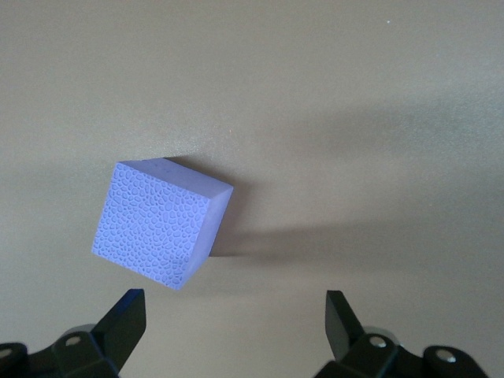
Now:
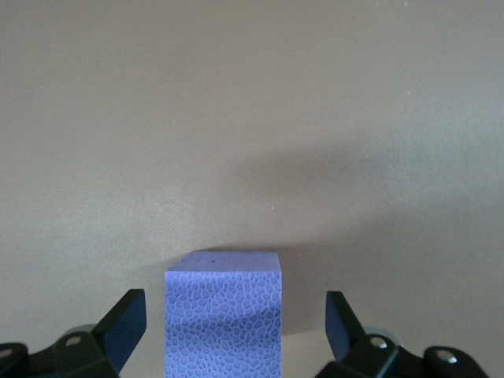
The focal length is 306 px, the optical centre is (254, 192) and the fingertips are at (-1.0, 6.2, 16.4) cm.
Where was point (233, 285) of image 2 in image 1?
[166, 194]
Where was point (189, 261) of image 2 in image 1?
[149, 163]
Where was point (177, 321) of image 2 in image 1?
[114, 206]
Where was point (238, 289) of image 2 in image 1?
[169, 199]
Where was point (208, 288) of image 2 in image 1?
[145, 189]
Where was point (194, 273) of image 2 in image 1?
[139, 172]
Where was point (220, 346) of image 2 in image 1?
[141, 239]
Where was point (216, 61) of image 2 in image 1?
out of view
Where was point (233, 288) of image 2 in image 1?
[165, 197]
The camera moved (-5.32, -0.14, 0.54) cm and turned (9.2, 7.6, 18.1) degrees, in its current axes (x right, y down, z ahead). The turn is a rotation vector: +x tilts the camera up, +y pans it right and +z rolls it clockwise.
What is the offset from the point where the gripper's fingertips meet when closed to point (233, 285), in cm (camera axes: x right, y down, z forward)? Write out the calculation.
Match in image 1: (166, 194)
Lens distortion: small
Without the rotation = (166, 194) rotated by (-9.2, -7.6, -18.1) degrees = (132, 280)
Disparity in x = 132 − 233 = -101 px
Pixels from centre = 132 − 254 = -122 px
Depth = (focal length × move right − pixels from centre × move ahead) / disparity = (306 × (-5.32) − (-122) × 0.54) / (-101) = (-1627.92 − (-65.88)) / (-101) = -1562.04 / (-101) = 15.5 cm
Right of the camera = (x − centre x) × depth / focal length = (233 − 254) × 15.5 / 306 = -1.1 cm
Down from the camera = (y − centre y) × depth / focal length = (285 − 192) × 15.5 / 306 = 4.7 cm
From the fingertips = (right, down, depth) − fingertips = (-1.1, 4.7, 15.5) − (-1.0, 6.2, 16.4) = (-0.1, -1.5, -0.9) cm
Between the fingers? maybe
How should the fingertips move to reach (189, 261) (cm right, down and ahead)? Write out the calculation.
Match in image 1: (149, 163)
Lens distortion: small
Without the rotation = (149, 163) rotated by (-9.2, -7.6, -18.1) degrees = (105, 254)
Disparity in x = 105 − 189 = -84 px
Pixels from centre = 105 − 254 = -149 px
Depth = (focal length × move right − pixels from centre × move ahead) / disparity = (306 × (-5.32) − (-149) × 0.54) / (-84) = (-1627.92 − (-80.46)) / (-84) = -1547.46 / (-84) = 18.4 cm
Right of the camera = (x − centre x) × depth / focal length = (189 − 254) × 18.4 / 306 = -3.9 cm
Down from the camera = (y − centre y) × depth / focal length = (261 − 192) × 18.4 / 306 = 4.1 cm
From the fingertips = (right, down, depth) − fingertips = (-3.9, 4.1, 18.4) − (-1.0, 6.2, 16.4) = (-2.9, -2.1, 2.0) cm
Between the fingers? no
